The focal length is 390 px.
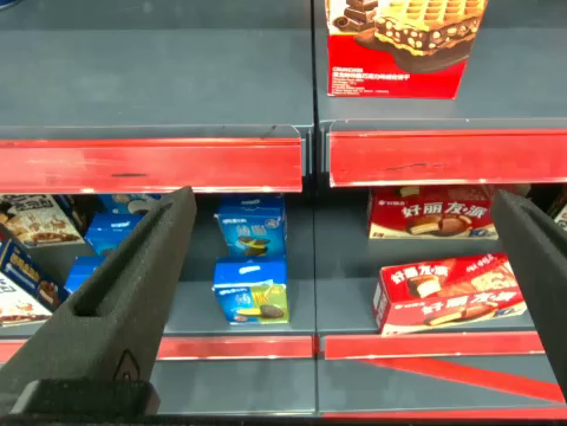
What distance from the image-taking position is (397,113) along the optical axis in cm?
28.8

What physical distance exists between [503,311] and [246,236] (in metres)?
0.417

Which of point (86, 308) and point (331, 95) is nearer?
point (86, 308)

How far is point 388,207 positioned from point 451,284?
0.171 metres

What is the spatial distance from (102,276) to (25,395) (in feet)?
0.095

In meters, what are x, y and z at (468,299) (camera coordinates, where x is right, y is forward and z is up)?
(0.263, 0.526, -0.123)

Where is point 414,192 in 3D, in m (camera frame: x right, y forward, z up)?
(0.212, 0.608, 0.033)

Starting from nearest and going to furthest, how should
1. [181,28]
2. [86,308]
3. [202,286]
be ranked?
1. [86,308]
2. [181,28]
3. [202,286]

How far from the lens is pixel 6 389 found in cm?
6.6

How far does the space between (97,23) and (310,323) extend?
0.481 metres

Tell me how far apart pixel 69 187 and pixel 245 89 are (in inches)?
5.96

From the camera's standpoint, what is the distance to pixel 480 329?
22.77 inches

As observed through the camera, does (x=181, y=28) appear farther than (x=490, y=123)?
Yes

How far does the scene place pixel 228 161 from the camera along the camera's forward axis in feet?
0.953

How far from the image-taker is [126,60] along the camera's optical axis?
0.344m

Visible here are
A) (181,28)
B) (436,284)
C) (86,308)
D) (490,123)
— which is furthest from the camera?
(436,284)

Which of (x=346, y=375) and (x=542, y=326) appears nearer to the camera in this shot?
(x=542, y=326)

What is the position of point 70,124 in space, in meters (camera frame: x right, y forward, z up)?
(-0.152, 0.293, 0.064)

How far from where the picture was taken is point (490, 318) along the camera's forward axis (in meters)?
0.582

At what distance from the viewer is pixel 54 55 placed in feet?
1.161

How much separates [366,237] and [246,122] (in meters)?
0.463

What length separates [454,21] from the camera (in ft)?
0.808

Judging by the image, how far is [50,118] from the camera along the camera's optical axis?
298mm
